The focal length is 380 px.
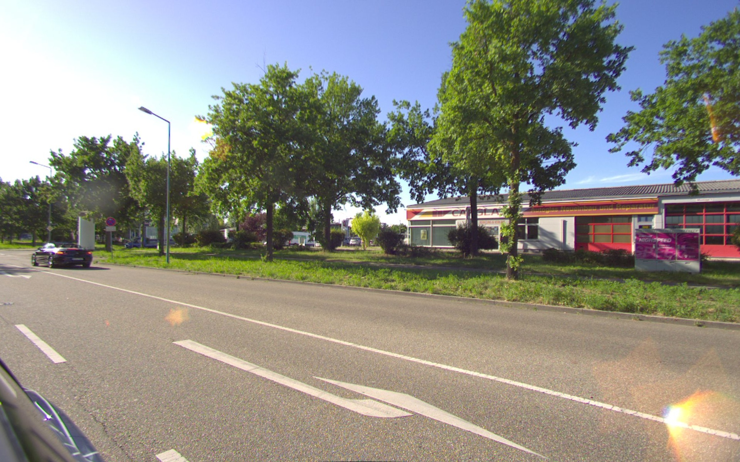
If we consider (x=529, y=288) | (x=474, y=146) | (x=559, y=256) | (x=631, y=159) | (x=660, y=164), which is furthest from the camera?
(x=559, y=256)

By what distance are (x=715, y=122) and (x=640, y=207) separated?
1435 centimetres

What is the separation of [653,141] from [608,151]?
5.80 ft

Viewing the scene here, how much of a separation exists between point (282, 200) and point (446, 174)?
863 centimetres

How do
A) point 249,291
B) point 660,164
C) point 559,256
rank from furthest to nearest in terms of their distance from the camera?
point 559,256 > point 660,164 > point 249,291

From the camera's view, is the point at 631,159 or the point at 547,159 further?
the point at 547,159

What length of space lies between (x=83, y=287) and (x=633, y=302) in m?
15.6

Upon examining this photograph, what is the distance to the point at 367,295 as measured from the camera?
37.8 ft

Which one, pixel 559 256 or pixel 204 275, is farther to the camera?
pixel 559 256

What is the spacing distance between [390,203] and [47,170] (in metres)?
27.5

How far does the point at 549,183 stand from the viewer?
19215 millimetres

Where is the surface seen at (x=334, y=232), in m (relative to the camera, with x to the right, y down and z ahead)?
(-2.32, 0.23, 30.17)

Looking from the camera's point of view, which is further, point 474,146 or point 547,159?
point 547,159

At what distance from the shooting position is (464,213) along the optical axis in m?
33.6

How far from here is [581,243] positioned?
3015 centimetres

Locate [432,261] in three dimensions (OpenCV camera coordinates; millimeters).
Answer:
(3817, 1731, 21438)

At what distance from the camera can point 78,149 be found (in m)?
33.0

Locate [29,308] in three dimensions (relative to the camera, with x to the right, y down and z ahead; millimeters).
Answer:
(-7276, 1665, 8352)

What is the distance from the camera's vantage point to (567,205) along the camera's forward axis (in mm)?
28522

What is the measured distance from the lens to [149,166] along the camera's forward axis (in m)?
27.9

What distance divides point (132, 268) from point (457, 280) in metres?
19.4

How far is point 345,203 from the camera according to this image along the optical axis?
95.3ft

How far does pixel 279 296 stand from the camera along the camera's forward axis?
11.2 meters
